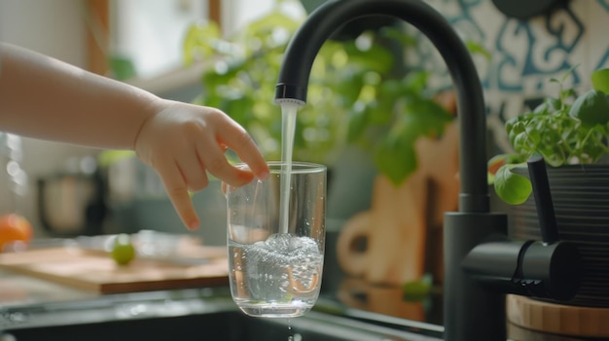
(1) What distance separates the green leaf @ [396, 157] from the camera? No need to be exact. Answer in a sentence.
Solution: The picture puts the green leaf @ [396, 157] at a depth of 1349 mm.
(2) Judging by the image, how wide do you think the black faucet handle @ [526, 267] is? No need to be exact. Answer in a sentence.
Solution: The physical width of the black faucet handle @ [526, 267] comes out to 43 mm.
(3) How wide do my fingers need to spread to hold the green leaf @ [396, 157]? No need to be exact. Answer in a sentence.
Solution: The width of the green leaf @ [396, 157] is 48 mm.
